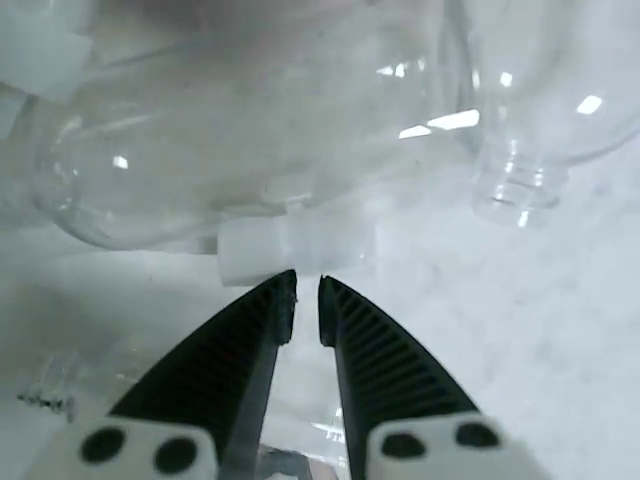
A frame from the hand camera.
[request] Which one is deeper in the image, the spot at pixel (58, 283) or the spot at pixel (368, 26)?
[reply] the spot at pixel (58, 283)
